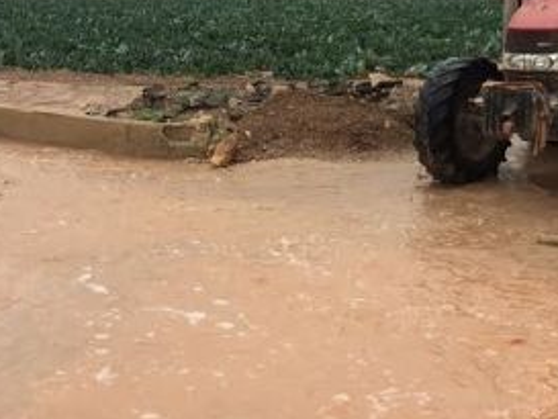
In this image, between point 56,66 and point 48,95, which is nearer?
point 48,95

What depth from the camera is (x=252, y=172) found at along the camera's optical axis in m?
11.1

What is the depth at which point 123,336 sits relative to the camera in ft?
20.2

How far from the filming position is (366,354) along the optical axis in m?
5.84

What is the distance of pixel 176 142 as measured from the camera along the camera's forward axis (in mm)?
11965

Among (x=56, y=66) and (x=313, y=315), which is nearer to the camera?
(x=313, y=315)

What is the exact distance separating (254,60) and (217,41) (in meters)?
3.77

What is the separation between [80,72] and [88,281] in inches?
445

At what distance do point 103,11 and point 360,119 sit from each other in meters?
23.7

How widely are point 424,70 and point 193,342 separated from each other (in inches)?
420

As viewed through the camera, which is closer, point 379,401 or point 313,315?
point 379,401

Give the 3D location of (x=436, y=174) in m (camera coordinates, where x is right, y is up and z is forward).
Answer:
(1.38, 0.31, 9.75)

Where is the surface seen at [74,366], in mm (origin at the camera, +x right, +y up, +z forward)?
(-1030, -790, 5731)

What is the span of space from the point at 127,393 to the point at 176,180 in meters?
5.57

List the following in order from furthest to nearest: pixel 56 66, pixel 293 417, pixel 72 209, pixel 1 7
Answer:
pixel 1 7, pixel 56 66, pixel 72 209, pixel 293 417

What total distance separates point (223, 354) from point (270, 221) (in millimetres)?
3100

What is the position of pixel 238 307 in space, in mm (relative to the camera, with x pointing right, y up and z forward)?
(-240, -575, 6643)

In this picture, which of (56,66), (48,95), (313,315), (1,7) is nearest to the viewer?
(313,315)

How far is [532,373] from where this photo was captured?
556cm

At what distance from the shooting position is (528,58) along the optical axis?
873 centimetres

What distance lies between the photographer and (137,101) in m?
13.6

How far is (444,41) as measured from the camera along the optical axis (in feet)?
70.9

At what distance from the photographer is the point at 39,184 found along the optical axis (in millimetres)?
10611
